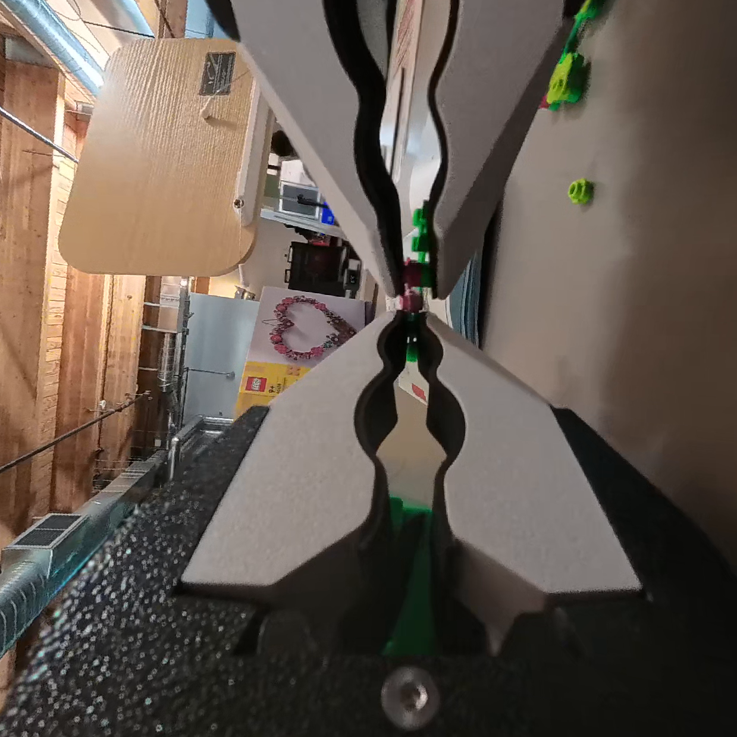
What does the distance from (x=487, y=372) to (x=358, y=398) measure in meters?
0.029

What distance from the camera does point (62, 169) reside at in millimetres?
4892

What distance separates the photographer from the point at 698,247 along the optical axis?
0.099m

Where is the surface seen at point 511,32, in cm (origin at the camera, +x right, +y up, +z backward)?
(2.6, 6.0, -8.3)

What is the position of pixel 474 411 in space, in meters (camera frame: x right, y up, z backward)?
(0.022, -0.009, -0.093)

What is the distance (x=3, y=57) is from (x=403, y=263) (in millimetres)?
5513

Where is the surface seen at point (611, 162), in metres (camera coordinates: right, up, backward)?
(0.072, 0.060, -0.133)

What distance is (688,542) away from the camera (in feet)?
0.219

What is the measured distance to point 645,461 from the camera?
108 millimetres

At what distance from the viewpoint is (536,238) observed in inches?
6.92

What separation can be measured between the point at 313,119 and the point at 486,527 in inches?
3.36

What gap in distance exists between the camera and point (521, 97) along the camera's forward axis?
3.48 inches

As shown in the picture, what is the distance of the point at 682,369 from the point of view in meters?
0.100

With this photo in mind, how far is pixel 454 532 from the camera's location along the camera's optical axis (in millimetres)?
70

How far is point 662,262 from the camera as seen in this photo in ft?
0.358
